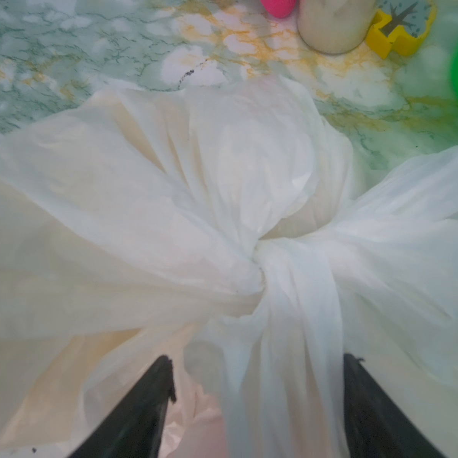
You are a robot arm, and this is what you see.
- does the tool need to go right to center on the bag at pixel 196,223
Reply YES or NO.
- NO
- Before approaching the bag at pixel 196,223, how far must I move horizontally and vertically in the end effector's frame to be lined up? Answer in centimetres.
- 2.1 centimetres left, then 4.3 centimetres up
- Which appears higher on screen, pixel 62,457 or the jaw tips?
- the jaw tips
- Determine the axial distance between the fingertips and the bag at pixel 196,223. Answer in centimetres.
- 2.7 centimetres
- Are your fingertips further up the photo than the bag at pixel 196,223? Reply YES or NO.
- NO
